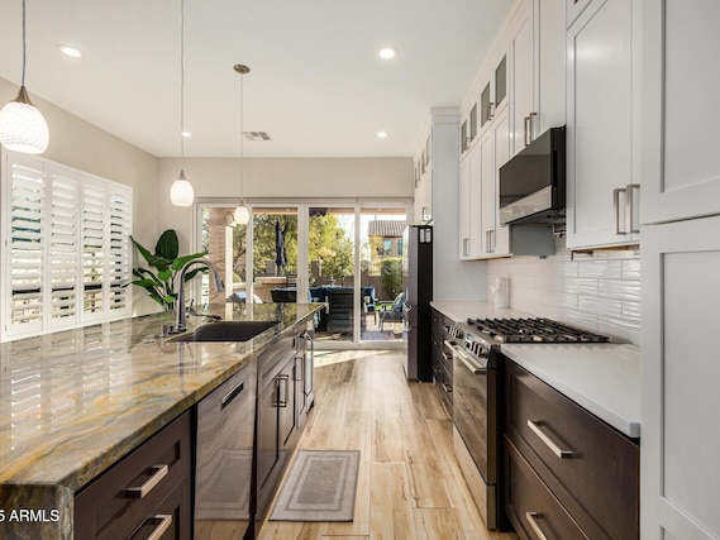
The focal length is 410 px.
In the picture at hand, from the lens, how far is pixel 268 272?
6.07 meters

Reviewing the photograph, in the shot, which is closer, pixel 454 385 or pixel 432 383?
pixel 454 385

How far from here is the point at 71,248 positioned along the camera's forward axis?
4528mm

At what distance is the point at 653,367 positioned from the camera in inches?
32.5

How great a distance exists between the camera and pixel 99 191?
4.96m

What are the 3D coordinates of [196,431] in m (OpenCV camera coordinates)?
(-0.43, 0.43, 1.12)

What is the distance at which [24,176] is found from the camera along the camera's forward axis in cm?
394

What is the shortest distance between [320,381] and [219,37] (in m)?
3.14

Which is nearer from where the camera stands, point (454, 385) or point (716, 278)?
point (716, 278)

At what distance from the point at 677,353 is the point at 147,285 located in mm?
5521

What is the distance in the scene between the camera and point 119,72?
3.50 metres

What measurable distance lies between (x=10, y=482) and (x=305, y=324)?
2458mm

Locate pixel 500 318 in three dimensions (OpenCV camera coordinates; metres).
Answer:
(0.94, 0.32, 2.75)

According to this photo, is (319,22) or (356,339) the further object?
(356,339)

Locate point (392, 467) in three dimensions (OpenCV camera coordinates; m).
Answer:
(0.20, 1.18, 2.46)

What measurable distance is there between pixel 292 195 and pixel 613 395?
5.31 metres

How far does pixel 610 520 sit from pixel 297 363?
78.5 inches

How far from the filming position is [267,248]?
19.9 ft

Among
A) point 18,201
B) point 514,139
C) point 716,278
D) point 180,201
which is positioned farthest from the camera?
point 18,201

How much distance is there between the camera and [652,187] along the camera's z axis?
0.83m

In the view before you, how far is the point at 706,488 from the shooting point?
2.24 feet

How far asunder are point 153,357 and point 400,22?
8.26 feet

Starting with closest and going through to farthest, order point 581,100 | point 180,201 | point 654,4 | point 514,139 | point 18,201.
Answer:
point 654,4 < point 581,100 < point 514,139 < point 180,201 < point 18,201
